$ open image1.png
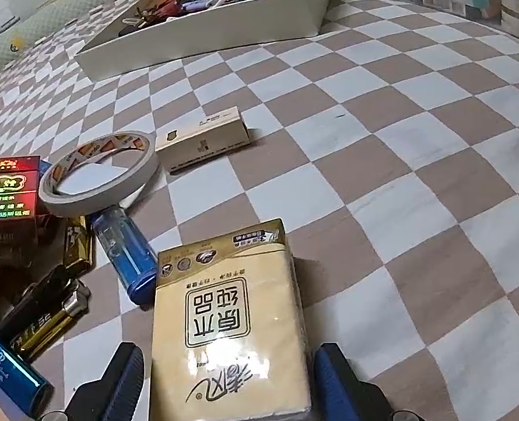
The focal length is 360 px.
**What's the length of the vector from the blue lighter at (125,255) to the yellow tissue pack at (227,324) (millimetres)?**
approx. 89 mm

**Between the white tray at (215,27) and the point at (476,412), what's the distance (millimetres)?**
approx. 368 mm

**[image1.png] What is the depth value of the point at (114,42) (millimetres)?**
approx. 370 mm

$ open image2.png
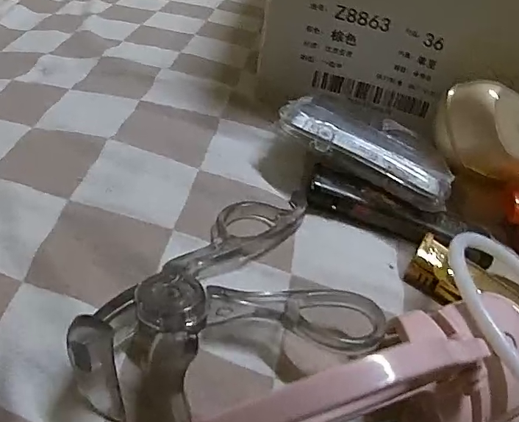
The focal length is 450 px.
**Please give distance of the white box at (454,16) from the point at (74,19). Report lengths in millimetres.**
approx. 251 mm

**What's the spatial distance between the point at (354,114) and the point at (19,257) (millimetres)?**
approx. 146 mm

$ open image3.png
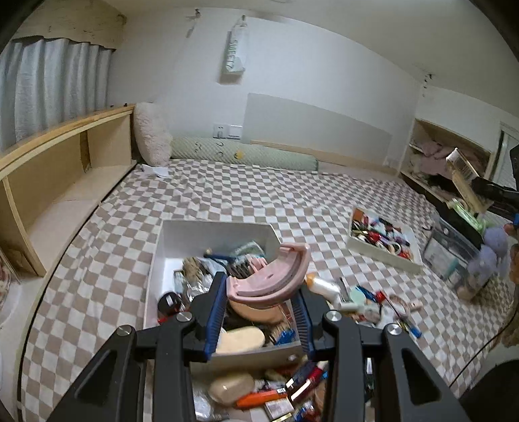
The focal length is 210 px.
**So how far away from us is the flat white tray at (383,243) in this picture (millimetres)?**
approx. 659 mm

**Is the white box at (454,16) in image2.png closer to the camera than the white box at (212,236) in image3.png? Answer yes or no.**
yes

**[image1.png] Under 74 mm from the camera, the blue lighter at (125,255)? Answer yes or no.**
no

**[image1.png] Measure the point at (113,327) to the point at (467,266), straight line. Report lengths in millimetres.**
approx. 161 mm

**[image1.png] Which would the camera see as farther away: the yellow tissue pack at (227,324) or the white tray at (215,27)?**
the white tray

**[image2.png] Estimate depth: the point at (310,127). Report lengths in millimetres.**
approx. 171 mm

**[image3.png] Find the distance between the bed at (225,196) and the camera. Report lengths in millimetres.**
approx. 804 mm

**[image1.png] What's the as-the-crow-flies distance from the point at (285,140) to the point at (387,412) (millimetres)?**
approx. 165 mm

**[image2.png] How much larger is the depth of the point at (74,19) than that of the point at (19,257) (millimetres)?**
approx. 167 mm

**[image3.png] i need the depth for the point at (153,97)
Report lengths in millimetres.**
approx. 963 mm

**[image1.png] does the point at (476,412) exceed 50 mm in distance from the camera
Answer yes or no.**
yes

